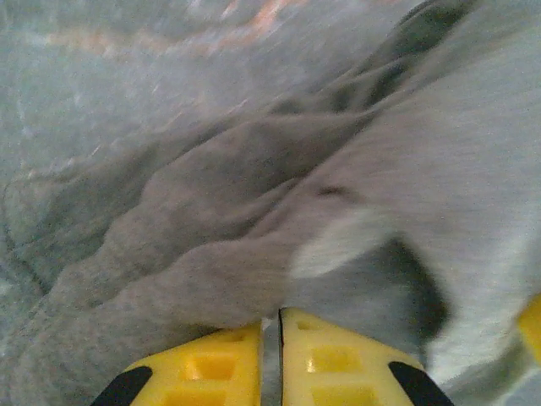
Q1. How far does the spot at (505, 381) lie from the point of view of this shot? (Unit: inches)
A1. 5.0 inches

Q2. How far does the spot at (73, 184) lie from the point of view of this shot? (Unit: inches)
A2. 5.4 inches

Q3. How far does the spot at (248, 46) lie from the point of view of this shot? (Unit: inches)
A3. 5.9 inches

